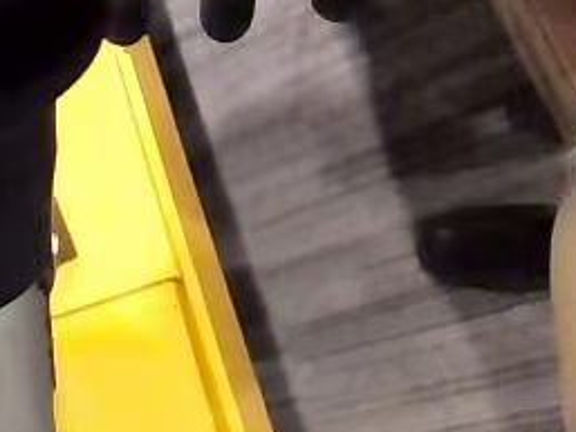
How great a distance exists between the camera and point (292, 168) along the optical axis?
0.671 metres

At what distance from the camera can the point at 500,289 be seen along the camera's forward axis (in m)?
0.619

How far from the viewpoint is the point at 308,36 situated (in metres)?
0.672

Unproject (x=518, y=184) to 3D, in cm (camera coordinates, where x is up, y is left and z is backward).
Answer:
(2.7, -18.3, -61.7)

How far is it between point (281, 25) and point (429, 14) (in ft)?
0.439

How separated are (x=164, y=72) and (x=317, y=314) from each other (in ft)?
0.964

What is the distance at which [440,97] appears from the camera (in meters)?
0.635

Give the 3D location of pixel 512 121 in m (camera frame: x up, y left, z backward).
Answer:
(0.080, -0.180, -0.623)

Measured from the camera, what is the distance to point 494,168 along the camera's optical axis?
61.9 centimetres

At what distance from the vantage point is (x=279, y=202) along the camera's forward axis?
0.673m

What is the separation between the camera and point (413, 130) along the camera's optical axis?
64.1 cm

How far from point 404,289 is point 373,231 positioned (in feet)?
0.186

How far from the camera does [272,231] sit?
0.674 metres

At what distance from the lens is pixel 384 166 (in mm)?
647

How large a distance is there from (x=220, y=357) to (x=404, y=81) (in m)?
0.318

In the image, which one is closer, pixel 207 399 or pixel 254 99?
pixel 207 399

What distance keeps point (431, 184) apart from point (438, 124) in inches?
2.09

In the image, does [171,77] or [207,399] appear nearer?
[207,399]

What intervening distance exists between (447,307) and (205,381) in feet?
0.815

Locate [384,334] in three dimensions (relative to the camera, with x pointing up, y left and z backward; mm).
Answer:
(-103, -81, -640)

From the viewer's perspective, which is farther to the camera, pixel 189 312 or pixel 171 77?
pixel 171 77
